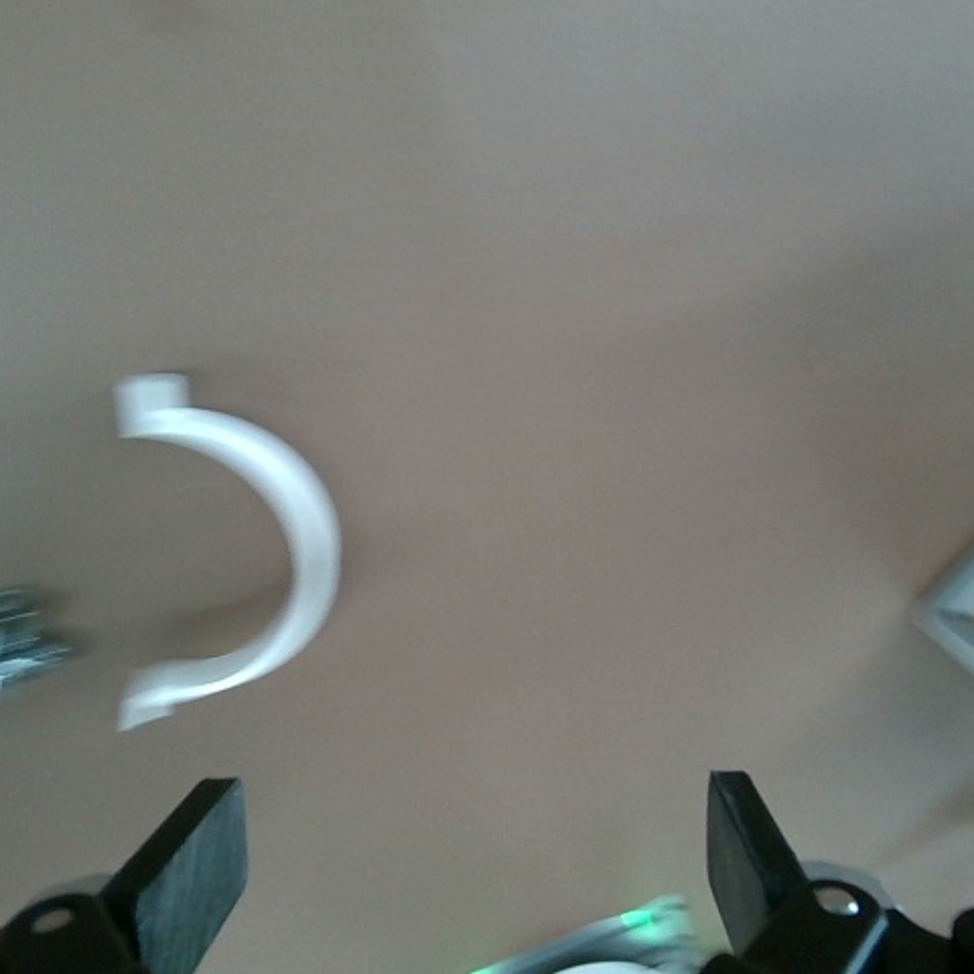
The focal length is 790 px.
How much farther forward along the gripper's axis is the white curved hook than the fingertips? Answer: Roughly 23.3 centimeters.
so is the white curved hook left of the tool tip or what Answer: Yep.
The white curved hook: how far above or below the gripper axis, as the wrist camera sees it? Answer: Up: 8.4 centimeters.
